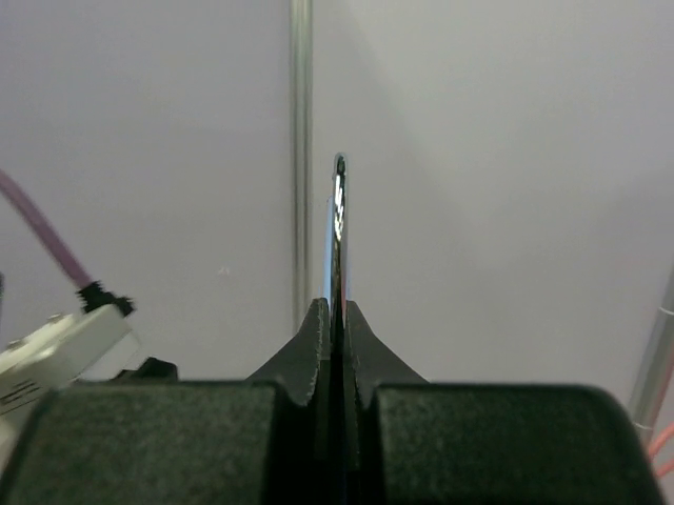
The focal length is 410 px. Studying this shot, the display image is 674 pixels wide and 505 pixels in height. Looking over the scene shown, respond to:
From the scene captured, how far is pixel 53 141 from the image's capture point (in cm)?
54.5

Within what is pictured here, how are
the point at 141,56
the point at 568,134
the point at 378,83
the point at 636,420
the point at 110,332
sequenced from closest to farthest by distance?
the point at 110,332 → the point at 636,420 → the point at 568,134 → the point at 141,56 → the point at 378,83

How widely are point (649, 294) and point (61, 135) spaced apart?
78.8 cm

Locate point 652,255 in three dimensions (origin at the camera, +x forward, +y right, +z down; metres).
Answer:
(0.496, 0.379, -0.002)

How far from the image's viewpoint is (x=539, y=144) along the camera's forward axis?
0.56 meters

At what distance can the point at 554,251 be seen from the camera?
56.8cm

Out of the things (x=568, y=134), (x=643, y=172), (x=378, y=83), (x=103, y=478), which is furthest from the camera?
(x=378, y=83)

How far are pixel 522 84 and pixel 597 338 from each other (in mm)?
360

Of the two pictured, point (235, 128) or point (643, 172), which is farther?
point (235, 128)

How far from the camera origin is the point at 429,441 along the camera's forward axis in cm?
3.1

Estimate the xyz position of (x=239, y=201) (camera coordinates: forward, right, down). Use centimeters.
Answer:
(77.0, -19.0, -10.4)

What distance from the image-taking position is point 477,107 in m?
0.61

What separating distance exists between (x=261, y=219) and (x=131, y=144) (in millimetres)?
273

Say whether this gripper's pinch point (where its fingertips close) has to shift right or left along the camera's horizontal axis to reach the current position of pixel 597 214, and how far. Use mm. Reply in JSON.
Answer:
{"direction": "right", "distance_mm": 333}

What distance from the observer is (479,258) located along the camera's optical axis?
0.64 meters

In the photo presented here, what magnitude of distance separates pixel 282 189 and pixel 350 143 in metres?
0.17

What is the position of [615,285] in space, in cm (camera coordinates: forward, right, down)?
(52.6, 35.4, 3.7)

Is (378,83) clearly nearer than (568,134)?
No

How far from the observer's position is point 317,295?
89.9cm

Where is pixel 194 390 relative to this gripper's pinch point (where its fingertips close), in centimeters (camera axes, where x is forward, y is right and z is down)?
(-11.6, -1.0, -0.9)

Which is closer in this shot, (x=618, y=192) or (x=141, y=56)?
(x=618, y=192)

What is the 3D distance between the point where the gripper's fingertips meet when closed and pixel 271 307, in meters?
0.74

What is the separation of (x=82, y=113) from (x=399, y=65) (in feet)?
1.59

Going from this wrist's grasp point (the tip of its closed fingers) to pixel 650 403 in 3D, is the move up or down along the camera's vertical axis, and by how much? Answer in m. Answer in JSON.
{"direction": "down", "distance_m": 0.104}

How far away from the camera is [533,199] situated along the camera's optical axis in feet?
1.89

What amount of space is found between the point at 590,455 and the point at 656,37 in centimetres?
61.2

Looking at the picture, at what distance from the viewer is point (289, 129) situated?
2.719 ft
